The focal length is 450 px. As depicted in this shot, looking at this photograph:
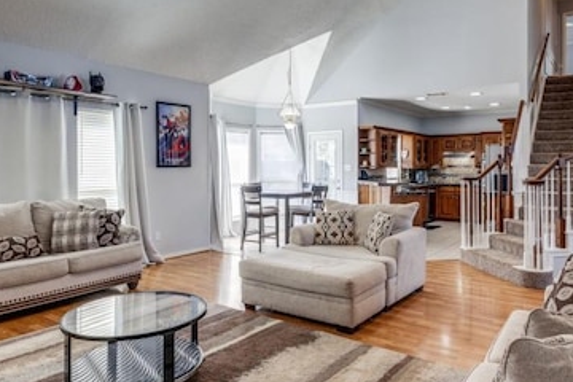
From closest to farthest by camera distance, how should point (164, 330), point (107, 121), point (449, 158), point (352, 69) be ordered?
1. point (164, 330)
2. point (107, 121)
3. point (352, 69)
4. point (449, 158)

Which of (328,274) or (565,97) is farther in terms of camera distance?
(565,97)

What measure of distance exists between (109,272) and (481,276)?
3943 millimetres

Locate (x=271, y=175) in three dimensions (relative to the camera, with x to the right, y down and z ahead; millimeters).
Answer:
(-265, -319, 9023)

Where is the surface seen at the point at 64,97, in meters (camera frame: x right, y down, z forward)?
(-2.48, -1.06, 5.26)

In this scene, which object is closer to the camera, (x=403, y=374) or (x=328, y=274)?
(x=403, y=374)

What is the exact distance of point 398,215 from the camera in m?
4.26

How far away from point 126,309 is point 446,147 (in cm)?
909

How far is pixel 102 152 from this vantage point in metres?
5.77

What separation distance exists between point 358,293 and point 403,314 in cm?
66

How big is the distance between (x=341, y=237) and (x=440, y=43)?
4.35 meters

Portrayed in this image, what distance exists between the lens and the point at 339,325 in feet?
11.4

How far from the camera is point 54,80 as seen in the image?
17.0 ft

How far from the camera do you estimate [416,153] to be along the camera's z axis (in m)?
10.1

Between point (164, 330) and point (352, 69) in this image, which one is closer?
point (164, 330)

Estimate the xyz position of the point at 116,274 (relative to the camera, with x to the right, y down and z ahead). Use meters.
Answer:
(-1.67, 0.82, 4.70)

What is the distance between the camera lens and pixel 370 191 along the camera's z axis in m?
8.19

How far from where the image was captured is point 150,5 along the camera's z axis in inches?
194

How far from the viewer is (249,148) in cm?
872

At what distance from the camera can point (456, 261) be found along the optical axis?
5.69m

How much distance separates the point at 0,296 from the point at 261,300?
2124 mm

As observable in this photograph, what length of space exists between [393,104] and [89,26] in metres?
5.69

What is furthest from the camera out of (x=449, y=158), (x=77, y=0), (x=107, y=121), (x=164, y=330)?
(x=449, y=158)
